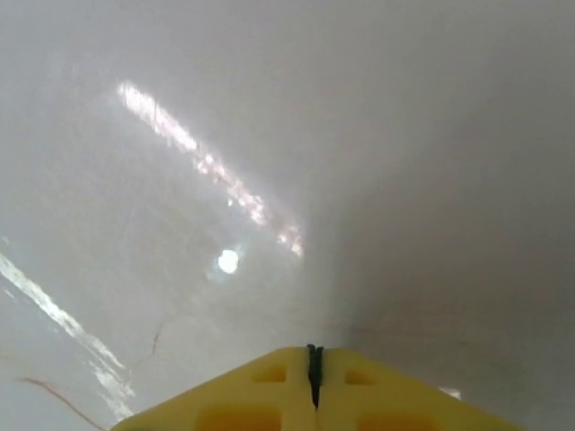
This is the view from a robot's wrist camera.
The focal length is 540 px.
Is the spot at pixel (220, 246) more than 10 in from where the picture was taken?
no
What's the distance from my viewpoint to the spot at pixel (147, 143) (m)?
I'd say 0.105 m.
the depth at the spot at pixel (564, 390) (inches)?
It's roughly 3.7 in from the lens.
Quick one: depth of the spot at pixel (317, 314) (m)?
The depth is 0.105 m.
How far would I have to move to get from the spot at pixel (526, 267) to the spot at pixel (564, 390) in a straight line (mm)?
I get 24 mm.
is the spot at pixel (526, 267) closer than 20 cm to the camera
yes
